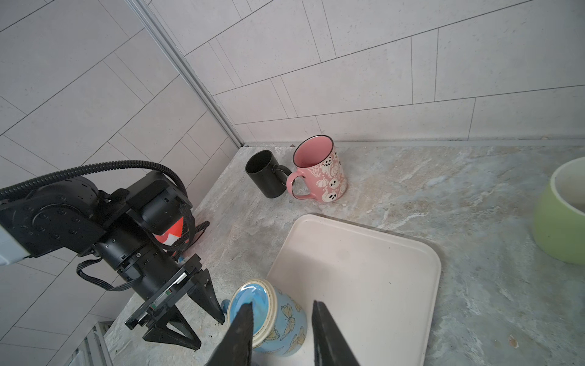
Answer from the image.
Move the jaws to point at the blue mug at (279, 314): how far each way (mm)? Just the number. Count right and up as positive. -7, -174
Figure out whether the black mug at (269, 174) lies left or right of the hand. left
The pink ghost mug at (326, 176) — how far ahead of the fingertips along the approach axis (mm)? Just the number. 323
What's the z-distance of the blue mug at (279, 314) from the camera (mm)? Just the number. 279
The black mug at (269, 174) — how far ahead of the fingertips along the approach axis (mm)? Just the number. 420
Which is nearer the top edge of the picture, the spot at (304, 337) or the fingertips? the fingertips
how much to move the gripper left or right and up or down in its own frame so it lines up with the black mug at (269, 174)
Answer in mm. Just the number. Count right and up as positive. -41, -103
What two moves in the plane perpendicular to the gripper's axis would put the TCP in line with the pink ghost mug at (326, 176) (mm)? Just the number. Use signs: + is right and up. 83, -67
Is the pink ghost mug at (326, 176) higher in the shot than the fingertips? yes
